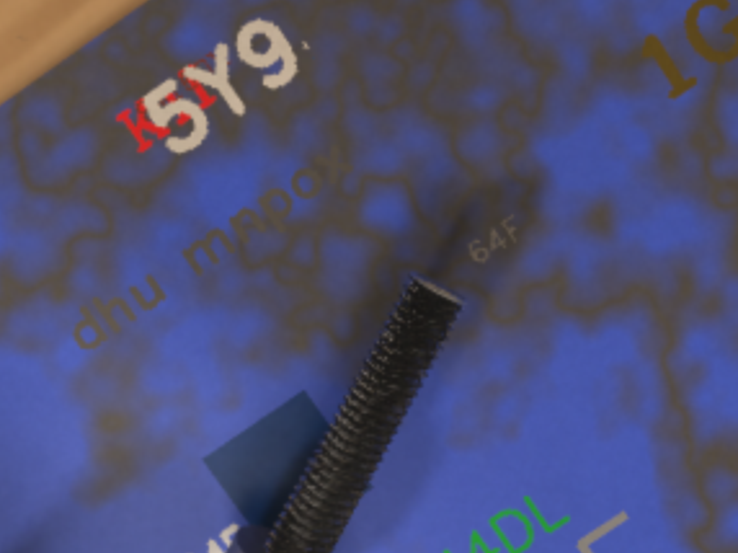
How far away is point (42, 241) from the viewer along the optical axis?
0.619 ft

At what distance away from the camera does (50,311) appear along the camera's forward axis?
0.626 ft

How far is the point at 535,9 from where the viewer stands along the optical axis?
18.9 cm

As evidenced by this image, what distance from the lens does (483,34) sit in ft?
0.620

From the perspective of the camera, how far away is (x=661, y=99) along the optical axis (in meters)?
0.193

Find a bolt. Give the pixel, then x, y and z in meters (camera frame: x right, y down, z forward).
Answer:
(339, 474), at (-0.005, 0.035, 0.182)

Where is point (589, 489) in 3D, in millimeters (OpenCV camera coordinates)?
(43, 41, 203)

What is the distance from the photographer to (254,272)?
19.2 centimetres

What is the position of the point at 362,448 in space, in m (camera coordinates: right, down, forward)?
(-0.001, 0.030, 0.182)

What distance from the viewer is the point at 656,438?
0.665ft

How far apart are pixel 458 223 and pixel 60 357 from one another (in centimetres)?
8.0

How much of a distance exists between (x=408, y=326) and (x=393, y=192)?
0.027 m

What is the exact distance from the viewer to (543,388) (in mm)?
200
